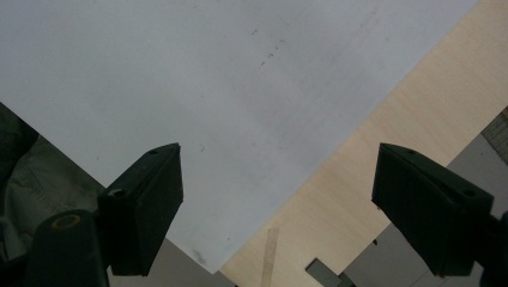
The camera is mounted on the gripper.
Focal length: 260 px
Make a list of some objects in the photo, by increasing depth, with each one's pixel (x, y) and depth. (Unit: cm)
1. white paper sheet: [255, 95]; 26.6 cm
2. dark green fabric: [40, 182]; 36.9 cm

